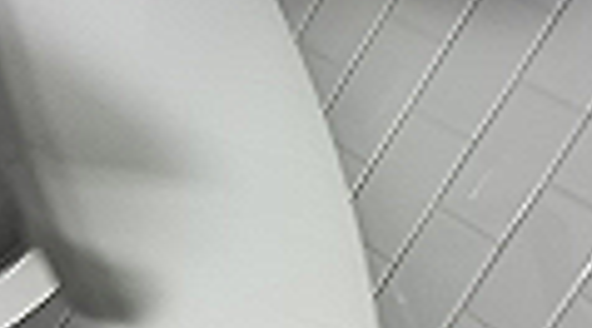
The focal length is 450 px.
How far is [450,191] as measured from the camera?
45.8 centimetres

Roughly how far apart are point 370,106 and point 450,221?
5.88 inches

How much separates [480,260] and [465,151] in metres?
0.113

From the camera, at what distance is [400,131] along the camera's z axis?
48.0 centimetres

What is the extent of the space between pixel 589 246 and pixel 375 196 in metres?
0.211

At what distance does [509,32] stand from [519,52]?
23mm

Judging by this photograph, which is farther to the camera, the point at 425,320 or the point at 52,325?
the point at 52,325

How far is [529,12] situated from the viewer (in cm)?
45.3

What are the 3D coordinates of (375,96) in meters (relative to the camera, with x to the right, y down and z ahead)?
(0.087, -0.073, 0.493)

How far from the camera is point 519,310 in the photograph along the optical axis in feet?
1.401

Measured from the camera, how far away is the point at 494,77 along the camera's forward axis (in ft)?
1.499

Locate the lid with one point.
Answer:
[186, 176]

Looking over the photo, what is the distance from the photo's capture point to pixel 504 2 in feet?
1.515

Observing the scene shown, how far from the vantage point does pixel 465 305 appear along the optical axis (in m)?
0.444

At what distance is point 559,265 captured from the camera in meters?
0.421

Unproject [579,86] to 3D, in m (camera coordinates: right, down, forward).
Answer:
(0.278, -0.076, 0.432)

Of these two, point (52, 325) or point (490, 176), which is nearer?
point (490, 176)
